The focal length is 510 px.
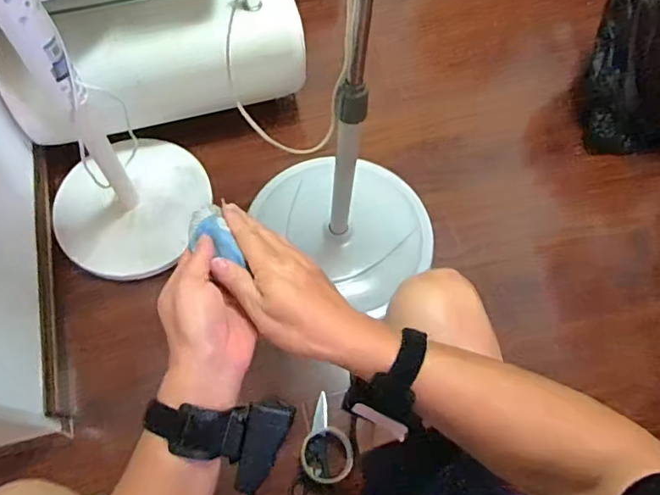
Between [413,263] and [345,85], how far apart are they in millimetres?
438

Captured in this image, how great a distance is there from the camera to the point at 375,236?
3.509 feet

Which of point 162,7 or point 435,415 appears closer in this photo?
point 435,415

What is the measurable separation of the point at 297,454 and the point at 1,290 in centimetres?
55.4

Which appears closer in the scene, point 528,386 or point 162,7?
point 528,386

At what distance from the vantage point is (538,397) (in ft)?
1.251

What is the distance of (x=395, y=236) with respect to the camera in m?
1.068

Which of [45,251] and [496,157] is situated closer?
[45,251]

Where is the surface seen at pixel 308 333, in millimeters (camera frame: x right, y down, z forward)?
(-18, 68, 405)

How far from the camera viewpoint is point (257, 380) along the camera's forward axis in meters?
0.872

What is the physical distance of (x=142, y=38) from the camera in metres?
0.963

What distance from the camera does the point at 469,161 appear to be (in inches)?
89.45

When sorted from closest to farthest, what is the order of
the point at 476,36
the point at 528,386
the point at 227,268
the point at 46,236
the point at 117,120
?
1. the point at 528,386
2. the point at 227,268
3. the point at 117,120
4. the point at 46,236
5. the point at 476,36

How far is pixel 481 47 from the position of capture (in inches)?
79.33

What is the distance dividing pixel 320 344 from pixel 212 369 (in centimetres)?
8.6

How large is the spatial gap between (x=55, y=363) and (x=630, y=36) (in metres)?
1.253

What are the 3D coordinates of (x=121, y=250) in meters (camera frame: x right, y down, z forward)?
(-0.417, 0.006, 0.996)

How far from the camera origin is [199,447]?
1.187 ft

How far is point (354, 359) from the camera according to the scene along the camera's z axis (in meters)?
0.401

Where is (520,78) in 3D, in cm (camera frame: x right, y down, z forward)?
(73.4, -65.4, 200.3)

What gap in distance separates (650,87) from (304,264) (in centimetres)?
96.3

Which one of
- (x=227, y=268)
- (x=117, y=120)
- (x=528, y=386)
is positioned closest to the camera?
(x=528, y=386)

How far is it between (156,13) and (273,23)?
22.7 cm
